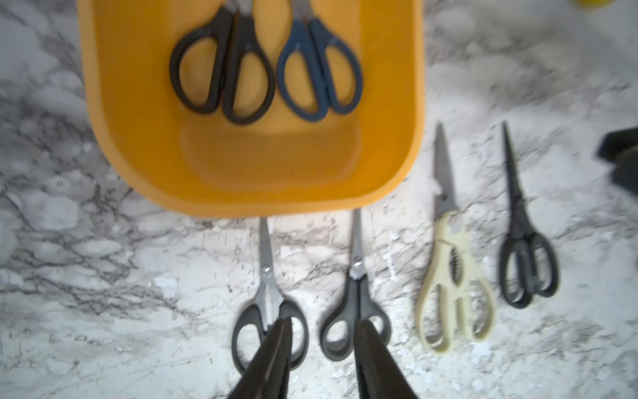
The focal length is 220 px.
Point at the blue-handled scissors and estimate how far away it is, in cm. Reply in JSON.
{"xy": [311, 38], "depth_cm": 17.3}
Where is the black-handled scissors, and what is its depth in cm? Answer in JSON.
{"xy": [523, 240], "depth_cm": 22.6}
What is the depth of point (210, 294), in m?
0.168
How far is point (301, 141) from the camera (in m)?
0.178
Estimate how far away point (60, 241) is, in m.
0.147
